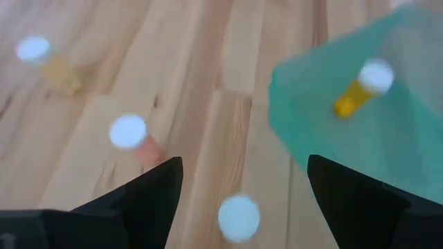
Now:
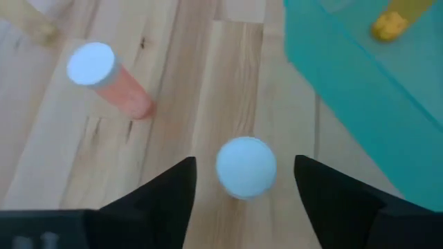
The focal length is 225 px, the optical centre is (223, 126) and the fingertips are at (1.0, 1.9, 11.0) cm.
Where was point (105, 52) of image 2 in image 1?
[139, 123]
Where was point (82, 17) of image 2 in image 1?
[105, 76]
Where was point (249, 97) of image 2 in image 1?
[239, 154]
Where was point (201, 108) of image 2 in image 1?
[201, 161]
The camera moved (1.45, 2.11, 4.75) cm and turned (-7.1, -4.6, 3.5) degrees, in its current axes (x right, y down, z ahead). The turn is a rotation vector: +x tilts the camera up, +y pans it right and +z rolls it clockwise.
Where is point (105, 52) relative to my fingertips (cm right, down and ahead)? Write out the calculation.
Match in image 1: (139, 123)
Lens distortion: small
Without the rotation = (139, 123) rotated by (7.1, 4.6, -3.5) degrees = (158, 100)
Disparity in x = 158 - 105 = 53 px
Pixels from centre = 158 - 223 = -65 px
Depth = (focal length · move right - pixels from centre · move ahead) / disparity = (225 · 1.45 - (-65) · 4.75) / 53 = (326.25 - (-308.75)) / 53 = 635 / 53 = 12.0 cm
Right of the camera = (x - centre x) · depth / focal length = (105 - 223) · 12.0 / 225 = -6.3 cm
Down from the camera = (y - centre y) · depth / focal length = (52 - 126) · 12.0 / 225 = -3.9 cm
Offset = (right, down, depth) - fingertips = (-6.3, -3.9, 12.0) - (1.0, 1.9, 11.0) = (-7.3, -5.8, 1.0) cm
Would the fingertips close on that exact spot? no
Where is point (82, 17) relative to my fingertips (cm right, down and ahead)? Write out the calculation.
Match in image 1: (105, 76)
Lens distortion: small
Without the rotation = (105, 76) rotated by (7.1, 4.6, -3.5) degrees = (120, 55)
Disparity in x = 120 - 82 = 38 px
Pixels from centre = 120 - 223 = -103 px
Depth = (focal length · move right - pixels from centre · move ahead) / disparity = (225 · 1.45 - (-103) · 4.75) / 38 = (326.25 - (-489.25)) / 38 = 815.5 / 38 = 21.5 cm
Right of the camera ≈ -13.8 cm
Down from the camera ≈ -10.5 cm
Offset = (right, down, depth) - fingertips = (-13.8, -10.5, 21.5) - (1.0, 1.9, 11.0) = (-14.8, -12.4, 10.5) cm
Would the fingertips close on that exact spot? no
